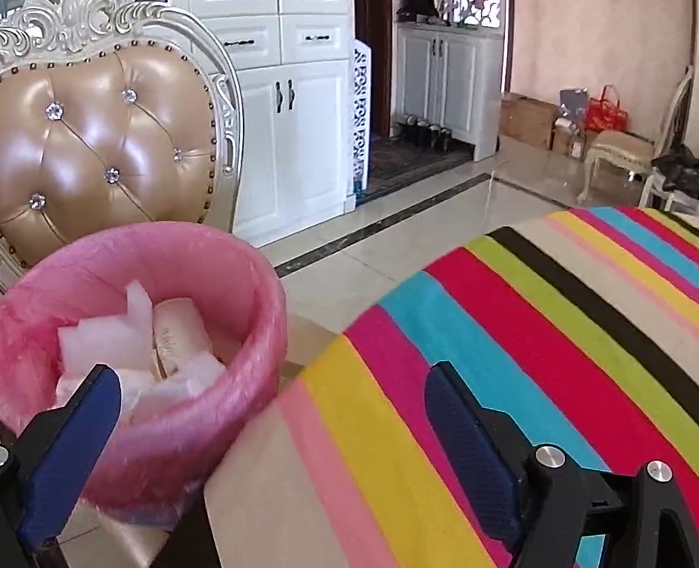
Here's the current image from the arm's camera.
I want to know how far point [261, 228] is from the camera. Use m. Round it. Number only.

1.8

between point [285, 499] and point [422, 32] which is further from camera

point [422, 32]

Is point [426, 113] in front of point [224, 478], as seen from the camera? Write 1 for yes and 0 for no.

0

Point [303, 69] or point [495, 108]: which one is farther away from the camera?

point [495, 108]

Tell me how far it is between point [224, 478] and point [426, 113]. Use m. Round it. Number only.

3.4

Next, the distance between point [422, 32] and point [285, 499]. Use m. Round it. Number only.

3.4

